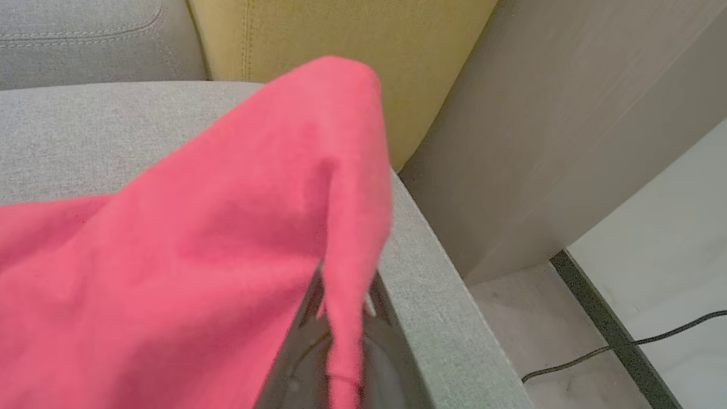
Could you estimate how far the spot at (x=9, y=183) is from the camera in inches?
7.7
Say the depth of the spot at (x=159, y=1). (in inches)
16.4
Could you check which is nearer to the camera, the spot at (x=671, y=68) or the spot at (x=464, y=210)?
spot at (x=671, y=68)
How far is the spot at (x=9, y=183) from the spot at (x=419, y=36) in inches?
15.1
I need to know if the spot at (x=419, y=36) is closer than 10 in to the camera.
no
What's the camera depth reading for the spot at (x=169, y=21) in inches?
16.1
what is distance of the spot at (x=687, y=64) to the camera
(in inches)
14.6
